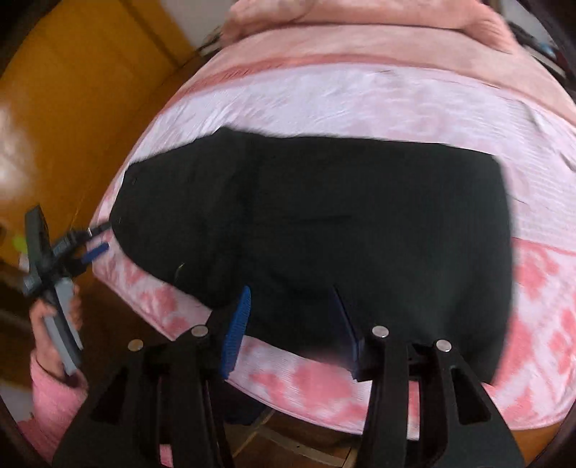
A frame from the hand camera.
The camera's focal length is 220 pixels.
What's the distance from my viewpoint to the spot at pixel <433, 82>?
28.2 cm
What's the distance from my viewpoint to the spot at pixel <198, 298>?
26.0 cm
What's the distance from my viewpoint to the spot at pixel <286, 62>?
46.9 cm
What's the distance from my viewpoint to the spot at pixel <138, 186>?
38.7 cm
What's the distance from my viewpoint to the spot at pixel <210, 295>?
24.9 cm
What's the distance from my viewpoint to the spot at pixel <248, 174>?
28.2 cm
